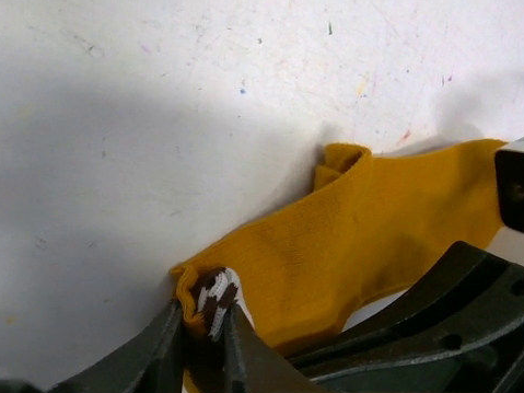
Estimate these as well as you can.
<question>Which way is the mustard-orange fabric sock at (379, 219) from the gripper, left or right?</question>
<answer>right</answer>
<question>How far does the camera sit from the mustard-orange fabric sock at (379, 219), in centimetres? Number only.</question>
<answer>21.2</answer>
